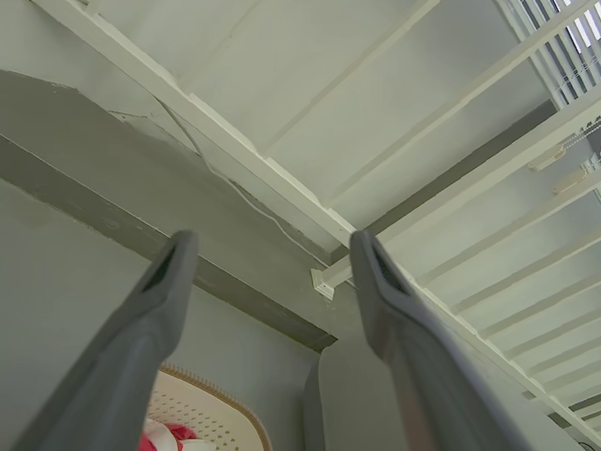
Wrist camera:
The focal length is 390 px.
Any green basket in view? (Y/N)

N

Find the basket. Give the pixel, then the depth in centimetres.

[229, 430], 52.0 centimeters

